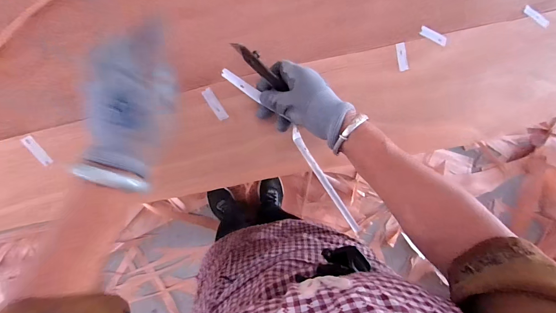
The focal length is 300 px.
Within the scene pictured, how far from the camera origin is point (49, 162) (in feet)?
1.205

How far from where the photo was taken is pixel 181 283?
1198 millimetres

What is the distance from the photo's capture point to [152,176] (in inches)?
14.55

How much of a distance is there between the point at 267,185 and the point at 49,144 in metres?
0.866

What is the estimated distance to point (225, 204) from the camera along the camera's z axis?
1.151 metres

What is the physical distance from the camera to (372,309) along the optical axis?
0.213 metres

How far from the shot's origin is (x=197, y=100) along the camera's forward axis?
38.7cm

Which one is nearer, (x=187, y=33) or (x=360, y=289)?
(x=360, y=289)

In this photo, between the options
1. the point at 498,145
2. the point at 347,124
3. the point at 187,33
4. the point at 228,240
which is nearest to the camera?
the point at 347,124

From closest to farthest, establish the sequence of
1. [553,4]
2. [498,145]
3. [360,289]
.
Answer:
1. [360,289]
2. [553,4]
3. [498,145]

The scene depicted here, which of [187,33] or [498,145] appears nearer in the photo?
[187,33]

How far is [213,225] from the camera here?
119.2 centimetres

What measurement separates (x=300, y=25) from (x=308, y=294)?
33.4 centimetres

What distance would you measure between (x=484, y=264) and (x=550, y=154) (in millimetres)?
1561

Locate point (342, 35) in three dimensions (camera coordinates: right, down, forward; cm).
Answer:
(9.2, -17.3, 41.6)

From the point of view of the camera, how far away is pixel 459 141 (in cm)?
46.5

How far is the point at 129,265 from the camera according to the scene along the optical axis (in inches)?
44.84

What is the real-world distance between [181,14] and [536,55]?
1.761 ft

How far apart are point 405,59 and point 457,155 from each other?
110.8 centimetres

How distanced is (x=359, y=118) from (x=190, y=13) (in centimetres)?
25.5

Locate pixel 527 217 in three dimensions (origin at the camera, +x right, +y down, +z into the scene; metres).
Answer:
(1.159, 0.281, 1.407)

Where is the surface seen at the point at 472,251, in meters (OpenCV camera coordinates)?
(0.179, 0.087, 0.279)

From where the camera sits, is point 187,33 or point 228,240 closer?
point 187,33
